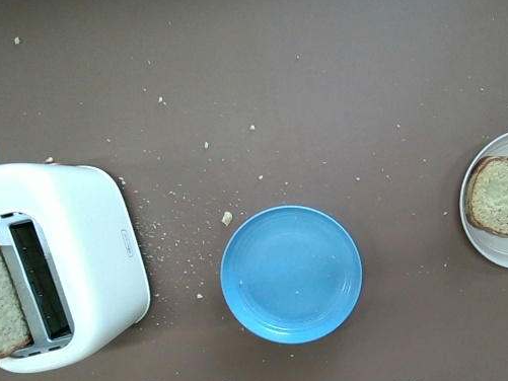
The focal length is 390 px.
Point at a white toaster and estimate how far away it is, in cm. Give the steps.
Location: (58, 223)
Opposite edges: (50, 166), (77, 361)
Size in pixels = √((77 − 50)² + (361 − 166)²) = 197 px
Actual size ≈ 21.2 cm
Distance from the camera = focal length × actual size / size in pixels = 390 × 21.2 / 197 = 42.0 cm
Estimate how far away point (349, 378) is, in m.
0.597
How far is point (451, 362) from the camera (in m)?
0.596
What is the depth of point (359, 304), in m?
0.582
